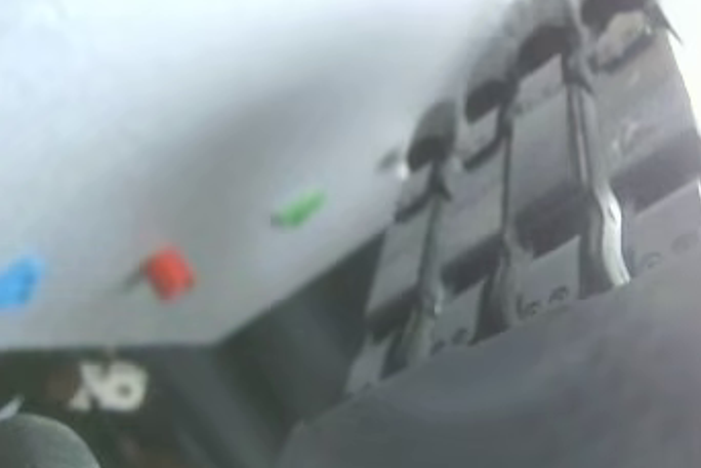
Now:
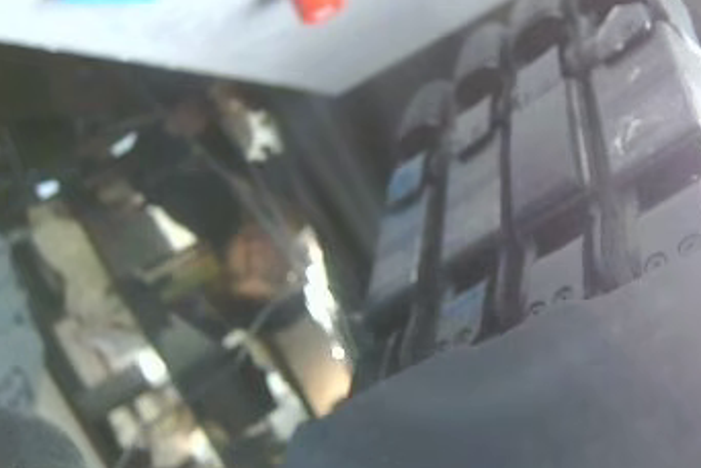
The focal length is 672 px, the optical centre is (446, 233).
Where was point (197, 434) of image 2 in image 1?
out of view
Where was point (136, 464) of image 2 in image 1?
out of view
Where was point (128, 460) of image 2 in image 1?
out of view
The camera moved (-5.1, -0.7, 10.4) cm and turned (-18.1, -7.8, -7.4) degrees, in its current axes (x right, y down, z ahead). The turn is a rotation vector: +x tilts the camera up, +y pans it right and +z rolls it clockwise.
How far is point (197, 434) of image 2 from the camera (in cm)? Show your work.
In image 1: out of view, so can't triangulate
Depth by eye: about 242.8 cm
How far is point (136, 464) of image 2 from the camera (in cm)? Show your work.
In image 1: out of view, so can't triangulate
Depth by eye: about 243.2 cm
